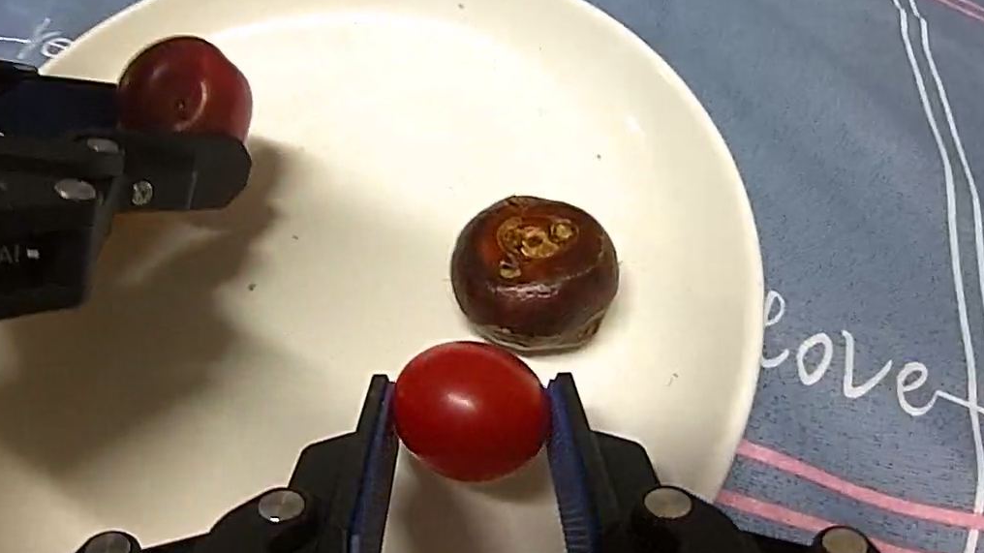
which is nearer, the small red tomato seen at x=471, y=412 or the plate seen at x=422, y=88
I'd say the small red tomato.
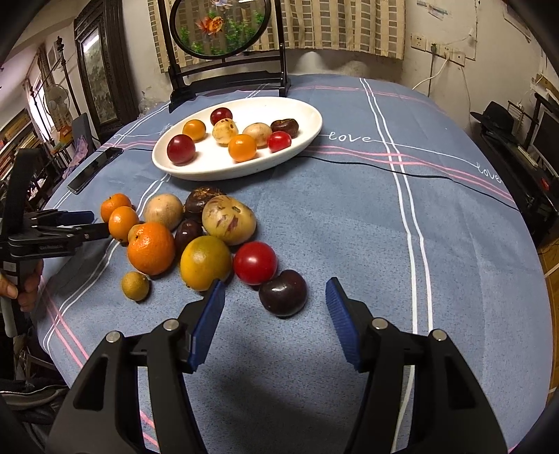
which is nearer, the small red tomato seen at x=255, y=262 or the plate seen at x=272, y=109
I'd say the small red tomato.
